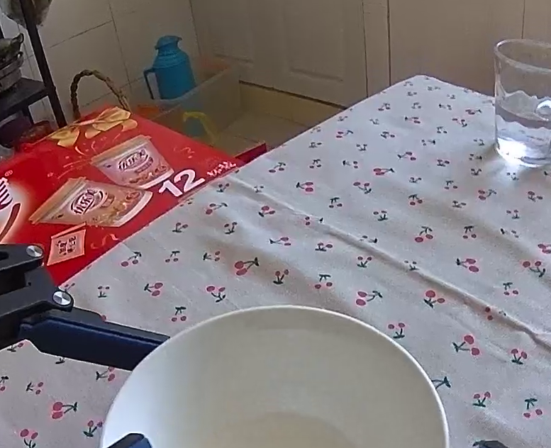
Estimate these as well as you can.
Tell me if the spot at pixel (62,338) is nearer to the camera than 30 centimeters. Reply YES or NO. YES
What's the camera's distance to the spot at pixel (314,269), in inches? 13.5 inches
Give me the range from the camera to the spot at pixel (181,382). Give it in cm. 16.8 centimeters
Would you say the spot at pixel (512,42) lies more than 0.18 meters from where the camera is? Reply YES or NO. YES
